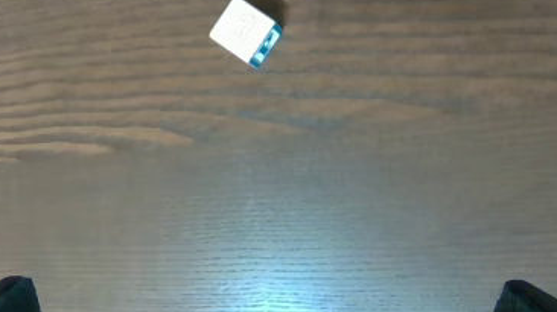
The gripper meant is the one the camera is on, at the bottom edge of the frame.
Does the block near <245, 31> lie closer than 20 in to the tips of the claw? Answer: yes
